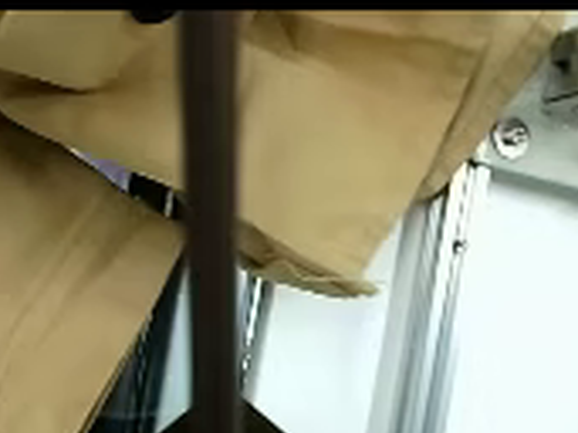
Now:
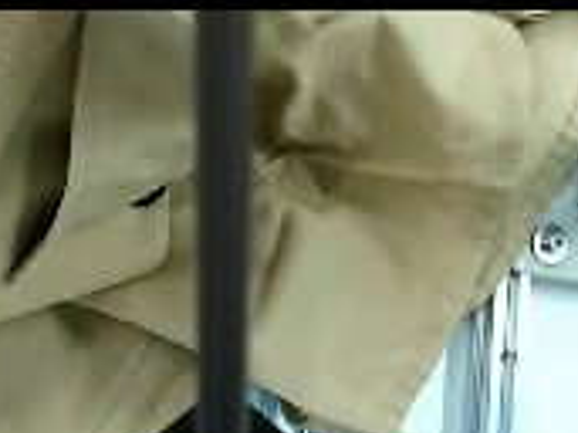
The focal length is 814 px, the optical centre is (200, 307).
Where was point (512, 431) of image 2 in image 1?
[454, 318]
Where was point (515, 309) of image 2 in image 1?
[470, 201]
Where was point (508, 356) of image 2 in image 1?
[459, 245]
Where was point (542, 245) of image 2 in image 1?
[503, 138]
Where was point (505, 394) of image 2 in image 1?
[452, 281]
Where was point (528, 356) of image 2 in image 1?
[479, 248]
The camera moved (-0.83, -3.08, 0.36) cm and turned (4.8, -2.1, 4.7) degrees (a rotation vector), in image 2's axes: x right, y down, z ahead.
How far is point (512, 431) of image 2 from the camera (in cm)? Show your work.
Match in image 1: (454, 318)
Lens distortion: small
Without the rotation = (454, 318) rotated by (-4.8, 2.1, -4.7) degrees = (491, 364)
Parallax in y = 364 - 431 = -67 px
Pixels from centre = 364 - 307 = 57 px
Depth = (focal length * move down - pixels from centre * move ahead) / parallax = (814 * (-3.08) - 57 * 0.36) / (-67) = (-2507.12 - 20.52) / (-67) = -2527.64 / (-67) = 37.7 cm
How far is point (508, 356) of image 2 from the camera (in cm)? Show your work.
Match in image 1: (459, 245)
Lens distortion: small
Without the rotation = (459, 245) rotated by (-4.8, 2.1, -4.7) degrees = (488, 291)
Parallax in y = 291 - 356 = -65 px
Pixels from centre = 291 - 307 = -16 px
Depth = (focal length * move down - pixels from centre * move ahead) / parallax = (814 * (-3.08) - (-16) * 0.36) / (-65) = (-2507.12 - (-5.76)) / (-65) = -2501.36 / (-65) = 38.5 cm
